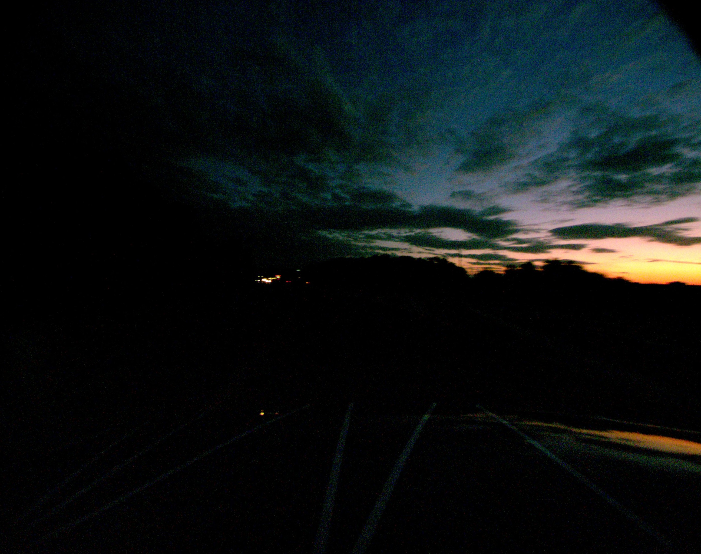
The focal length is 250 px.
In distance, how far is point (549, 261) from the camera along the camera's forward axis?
199 ft

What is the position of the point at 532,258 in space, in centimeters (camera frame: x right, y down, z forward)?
(4826, -560, 6564)

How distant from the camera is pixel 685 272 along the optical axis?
71091 millimetres

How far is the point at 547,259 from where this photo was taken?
60981 millimetres

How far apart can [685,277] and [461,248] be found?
237 feet

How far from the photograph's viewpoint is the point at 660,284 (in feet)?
240

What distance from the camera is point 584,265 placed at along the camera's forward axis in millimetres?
64190

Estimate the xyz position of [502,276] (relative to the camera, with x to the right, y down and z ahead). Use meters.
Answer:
(39.69, -1.00, 64.85)

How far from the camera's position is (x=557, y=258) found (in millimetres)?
59128

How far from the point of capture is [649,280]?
7514 cm

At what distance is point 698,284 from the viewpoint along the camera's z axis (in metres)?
69.1

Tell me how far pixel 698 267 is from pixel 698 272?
1.49m

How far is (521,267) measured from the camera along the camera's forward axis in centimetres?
6201

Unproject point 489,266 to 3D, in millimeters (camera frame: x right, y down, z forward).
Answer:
(39165, -3707, 69816)
